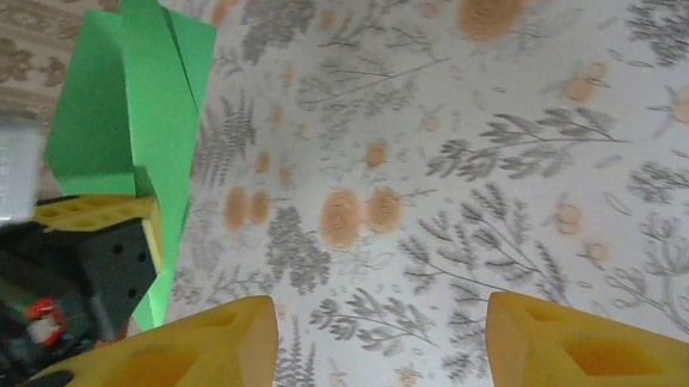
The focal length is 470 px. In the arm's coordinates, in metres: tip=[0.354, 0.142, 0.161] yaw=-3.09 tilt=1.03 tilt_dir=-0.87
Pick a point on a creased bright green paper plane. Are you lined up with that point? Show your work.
Creased bright green paper plane: pixel (148, 133)
Going straight down, the gripper lands at: (629, 298)
Offset right in the picture ≈ -0.181 m
Offset up in the picture ≈ 0.086 m
Picture right, in the arm's axes = (cos(yaw), sin(yaw)) = (cos(-3.09), sin(-3.09)) = (-0.999, -0.052)
Picture up, in the arm's axes = (-sin(yaw), cos(yaw)) = (0.052, -0.999)
Move = offset right × picture right + offset up × picture up = -0.181 × (-0.999, -0.052) + 0.086 × (0.052, -0.999) = (0.185, -0.077) m
Goal = tip + move = (0.354, 0.142) + (0.185, -0.077) = (0.539, 0.065) m
Length of the move = √(0.185² + (-0.077)²) = 0.200 m
Lined up (within 0.02 m)? 0.200 ≥ 0.02, so no
